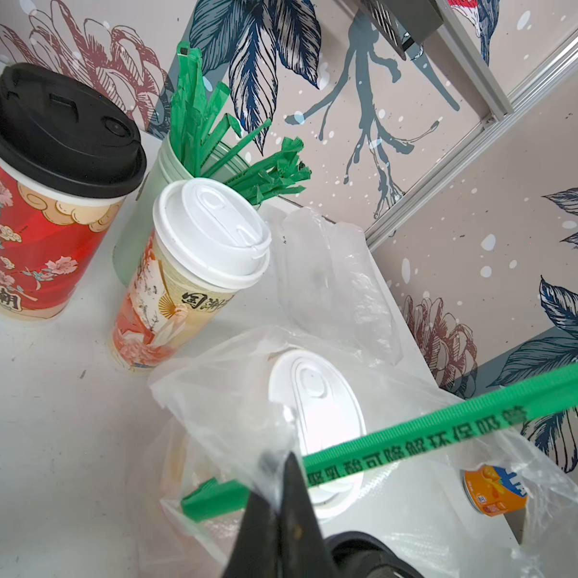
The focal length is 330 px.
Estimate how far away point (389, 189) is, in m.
0.865
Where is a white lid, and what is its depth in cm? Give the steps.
Location: (211, 229)
Edge pixels: (159, 196), (266, 267)
Span in pixels = sqrt((266 - 159)^2 + (267 - 196)^2) = 128 px
Physical span ≈ 8.6 cm
Depth = focal length * physical span / span in pixels = 330 * 8.6 / 128 = 22.2 cm
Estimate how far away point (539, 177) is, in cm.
66.0
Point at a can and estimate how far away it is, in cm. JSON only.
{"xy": [496, 494], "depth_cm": 49.8}
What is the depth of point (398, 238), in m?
0.911
